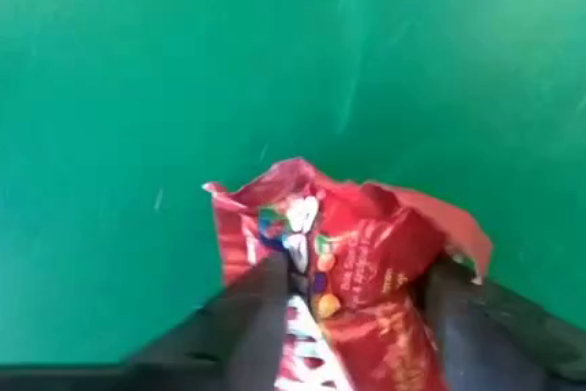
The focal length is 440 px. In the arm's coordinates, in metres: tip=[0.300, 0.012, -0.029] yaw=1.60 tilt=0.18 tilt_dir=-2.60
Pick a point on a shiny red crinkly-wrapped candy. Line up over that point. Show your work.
Shiny red crinkly-wrapped candy: pixel (335, 267)
Spot straight below the gripper: (359, 273)
Gap right in the picture ~ -0.005 m
Gap up in the picture ~ 0.006 m
Picture right, in the arm's axes = (cos(yaw), sin(yaw)) = (cos(1.60), sin(1.60)) = (-0.029, 1.000)
Picture up, in the arm's axes = (-sin(yaw), cos(yaw)) = (-1.000, -0.029)
Move = gap right * picture right + gap up * picture up = -0.005 * (-0.029, 1.000) + 0.006 * (-1.000, -0.029) = (-0.006, -0.005) m
Goal = tip + move = (0.300, 0.012) + (-0.006, -0.005) = (0.294, 0.007) m
Length of the move = sqrt((-0.006)**2 + (-0.005)**2) = 0.008 m
Lined up before moving (within 0.02 m)? 0.008 < 0.02, so yes
